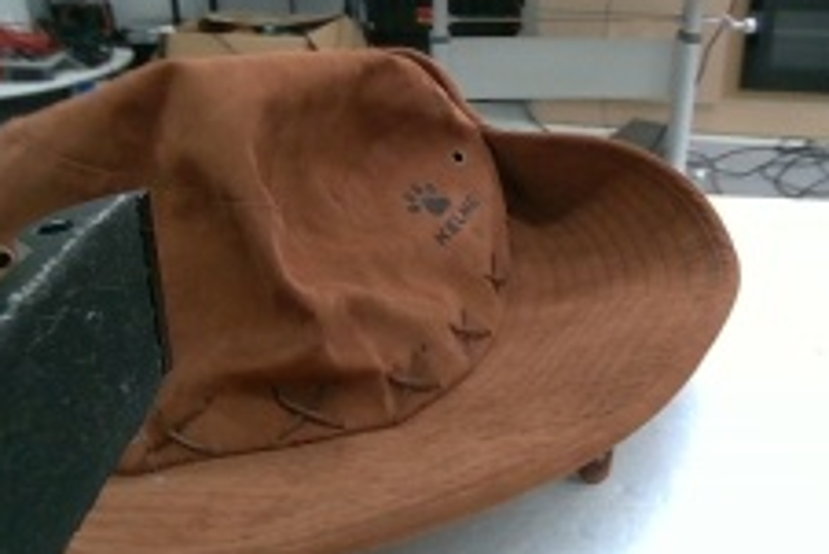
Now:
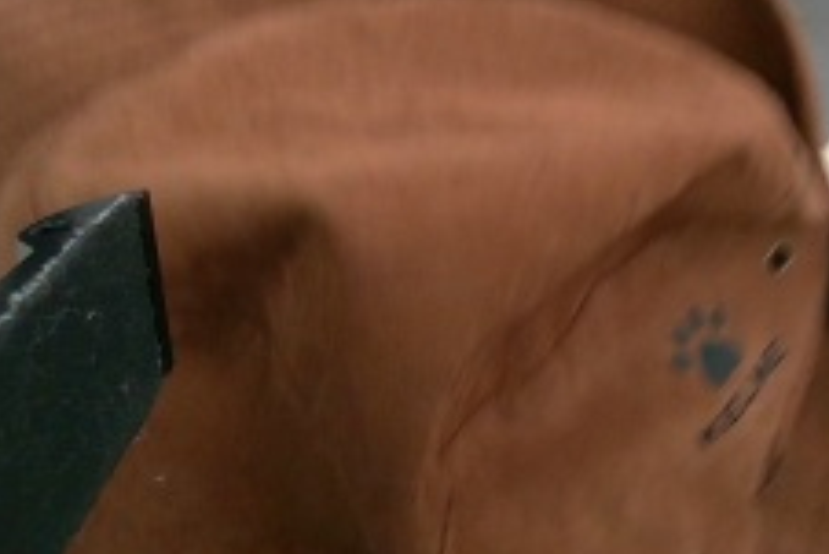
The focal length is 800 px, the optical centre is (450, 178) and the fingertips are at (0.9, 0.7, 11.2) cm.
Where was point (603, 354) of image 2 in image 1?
[365, 206]
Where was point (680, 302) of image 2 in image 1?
[405, 181]
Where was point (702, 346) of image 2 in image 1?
[424, 200]
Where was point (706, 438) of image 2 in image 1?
[441, 239]
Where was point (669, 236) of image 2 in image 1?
[383, 142]
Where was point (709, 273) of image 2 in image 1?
[417, 166]
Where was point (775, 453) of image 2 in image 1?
[496, 256]
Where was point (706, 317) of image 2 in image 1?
[423, 188]
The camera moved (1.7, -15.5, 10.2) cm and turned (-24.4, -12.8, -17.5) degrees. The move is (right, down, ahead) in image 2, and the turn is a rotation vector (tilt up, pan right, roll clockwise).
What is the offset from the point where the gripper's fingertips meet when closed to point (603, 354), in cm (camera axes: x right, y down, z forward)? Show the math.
Match in image 1: (365, 206)
Lens distortion: small
With the camera's turn undone = (365, 206) rotated by (24.4, 12.8, 17.5) degrees = (596, -149)
Disparity in y = -149 − 354 = -503 px
Pixels from centre = -149 − 178 = -327 px
Depth = (focal length × move down − pixels from centre × move ahead) ÷ disparity = (800 × (-15.5) − (-327) × 10.2) ÷ (-503) = (-12400 − (-3335.4)) ÷ (-503) = -9064.6 ÷ (-503) = 18.0 cm
Right of the camera = (x − centre x) × depth ÷ focal length = (603 − 450) × 18.0 ÷ 800 = 3.4 cm
Down from the camera = (y − centre y) × depth ÷ focal length = (354 − 178) × 18.0 ÷ 800 = 4.0 cm
Offset = (right, down, depth) − fingertips = (3.4, 4.0, 18.0) − (0.9, 0.7, 11.2) = (2.5, 3.3, 6.8) cm
Between the fingers? no
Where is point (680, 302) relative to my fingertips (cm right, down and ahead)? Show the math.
Match in image 1: (405, 181)
Lens distortion: small
With the camera's turn undone = (405, 181) rotated by (24.4, 12.8, 17.5) degrees = (648, -166)
Disparity in y = -166 − 302 = -468 px
Pixels from centre = -166 − 178 = -344 px
Depth = (focal length × move down − pixels from centre × move ahead) ÷ disparity = (800 × (-15.5) − (-344) × 10.2) ÷ (-468) = (-12400 − (-3508.8)) ÷ (-468) = -8891.2 ÷ (-468) = 19.0 cm
Right of the camera = (x − centre x) × depth ÷ focal length = (680 − 450) × 19.0 ÷ 800 = 5.5 cm
Down from the camera = (y − centre y) × depth ÷ focal length = (302 − 178) × 19.0 ÷ 800 = 2.9 cm
Offset = (right, down, depth) − fingertips = (5.5, 2.9, 19.0) − (0.9, 0.7, 11.2) = (4.6, 2.2, 7.8) cm
Between the fingers? no
